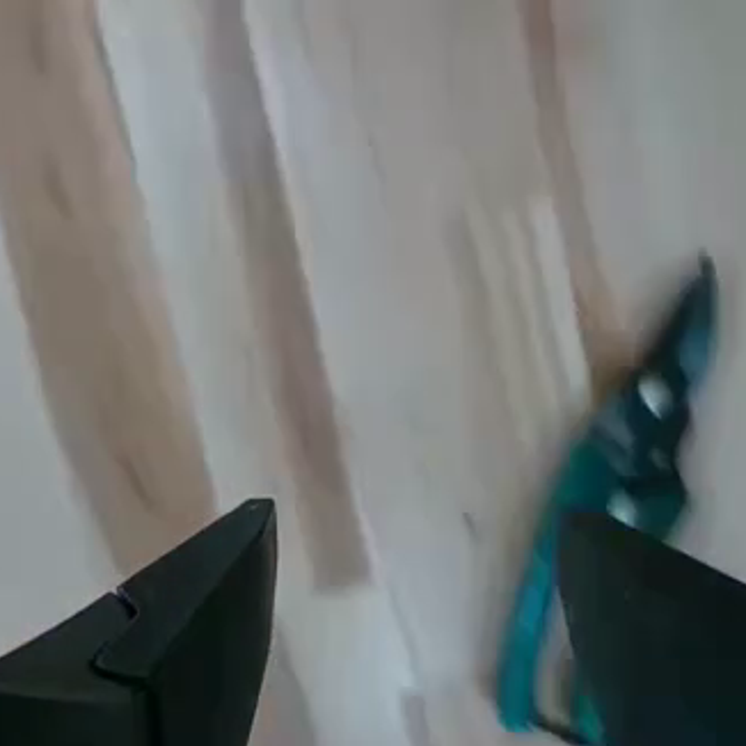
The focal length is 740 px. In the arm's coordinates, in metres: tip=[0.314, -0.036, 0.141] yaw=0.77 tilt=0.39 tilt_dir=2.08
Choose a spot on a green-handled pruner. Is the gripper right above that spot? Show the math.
Green-handled pruner: at (621, 481)
Spot straight below the gripper: (343, 489)
Gap right in the image ≈ 0.091 m
Gap up in the image ≈ 0.002 m
Image right, in the arm's axes = (cos(yaw), sin(yaw)) = (cos(0.77), sin(0.77)) = (0.718, 0.696)
Image up, in the arm's axes = (-sin(yaw), cos(yaw)) = (-0.696, 0.718)
Move = gap right × image right + gap up × image up = 0.091 × (0.718, 0.696) + 0.002 × (-0.696, 0.718) = (0.064, 0.065) m
New position = tip + move = (0.314, -0.036) + (0.064, 0.065) = (0.378, 0.029) m
Length of the move = √(0.064² + 0.065²) = 0.091 m
Lined up (within 0.02 m)? 0.091 ≥ 0.02, so no
